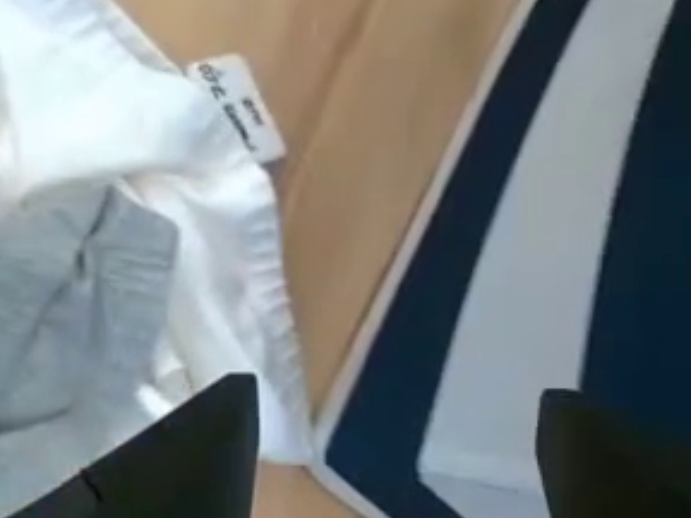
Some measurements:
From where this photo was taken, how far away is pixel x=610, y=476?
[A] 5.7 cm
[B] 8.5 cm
B

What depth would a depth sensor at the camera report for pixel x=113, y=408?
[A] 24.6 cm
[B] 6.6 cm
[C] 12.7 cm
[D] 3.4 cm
A

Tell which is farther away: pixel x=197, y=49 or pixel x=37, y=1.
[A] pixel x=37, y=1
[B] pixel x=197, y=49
B

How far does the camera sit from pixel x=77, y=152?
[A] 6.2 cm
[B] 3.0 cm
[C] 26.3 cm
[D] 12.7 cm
C

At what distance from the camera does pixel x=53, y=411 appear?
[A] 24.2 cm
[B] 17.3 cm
A

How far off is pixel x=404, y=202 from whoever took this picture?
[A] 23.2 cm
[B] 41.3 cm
B

